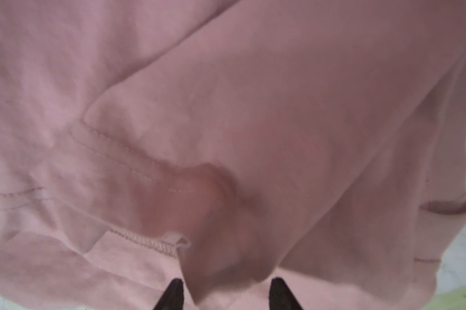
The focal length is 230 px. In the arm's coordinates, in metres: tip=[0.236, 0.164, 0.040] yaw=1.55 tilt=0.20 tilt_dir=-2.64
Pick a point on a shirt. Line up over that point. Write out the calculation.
Shirt: pixel (295, 85)
Going straight down, the gripper lands at: (224, 288)
Error right in the image ≈ 0.025 m
Error up in the image ≈ 0.076 m
Image right, in the arm's axes = (cos(yaw), sin(yaw)) = (cos(1.55), sin(1.55)) = (0.021, 1.000)
Image up, in the arm's axes = (-sin(yaw), cos(yaw)) = (-1.000, 0.021)
Move = error right × image right + error up × image up = 0.025 × (0.021, 1.000) + 0.076 × (-1.000, 0.021) = (-0.075, 0.027) m
Target = tip + move = (0.236, 0.164) + (-0.075, 0.027) = (0.161, 0.191) m
Length of the move = √((-0.075)² + 0.027²) = 0.080 m
Lined up before the move (within 0.02 m)? 0.080 ≥ 0.02, so no
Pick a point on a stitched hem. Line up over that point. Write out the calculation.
Stitched hem: pixel (125, 152)
Going straight down, the gripper lands at: (224, 288)
Error right in the image ≈ -0.039 m
Error up in the image ≈ 0.052 m
Image right, in the arm's axes = (cos(yaw), sin(yaw)) = (cos(1.55), sin(1.55)) = (0.021, 1.000)
Image up, in the arm's axes = (-sin(yaw), cos(yaw)) = (-1.000, 0.021)
Move = error right × image right + error up × image up = -0.039 × (0.021, 1.000) + 0.052 × (-1.000, 0.021) = (-0.053, -0.038) m
Target = tip + move = (0.236, 0.164) + (-0.053, -0.038) = (0.183, 0.126) m
Length of the move = √((-0.053)² + (-0.038)²) = 0.065 m
Lined up before the move (within 0.02 m)? 0.065 ≥ 0.02, so no
